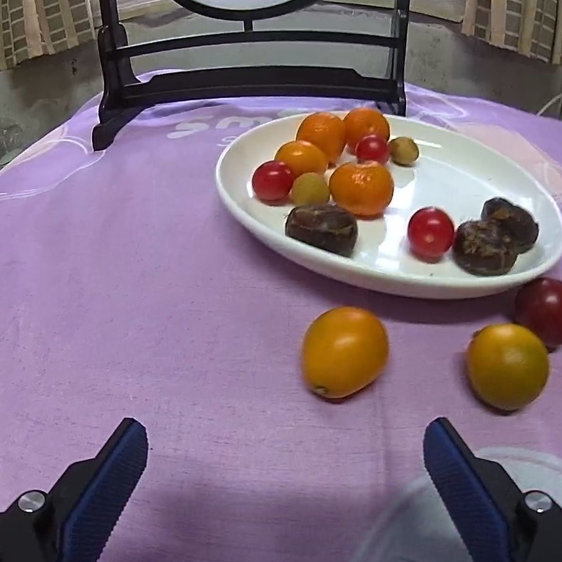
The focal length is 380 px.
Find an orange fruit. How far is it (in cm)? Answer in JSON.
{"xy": [344, 351], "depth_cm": 15.0}
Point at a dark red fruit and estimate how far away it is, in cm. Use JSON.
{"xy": [544, 303], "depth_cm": 16.5}
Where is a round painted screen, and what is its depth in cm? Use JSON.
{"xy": [253, 5], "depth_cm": 30.9}
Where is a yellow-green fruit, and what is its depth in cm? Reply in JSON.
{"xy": [507, 366], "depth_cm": 14.1}
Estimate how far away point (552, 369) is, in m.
0.172
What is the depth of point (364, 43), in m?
0.332
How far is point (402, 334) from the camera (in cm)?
18.9
